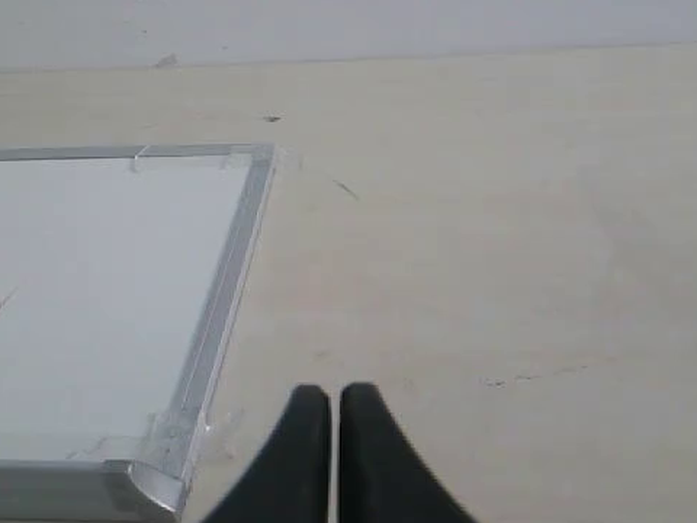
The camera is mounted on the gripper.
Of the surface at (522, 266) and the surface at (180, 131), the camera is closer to the surface at (522, 266).
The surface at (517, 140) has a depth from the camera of 52.1 centimeters.
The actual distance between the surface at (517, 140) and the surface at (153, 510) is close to 36.1 centimeters.
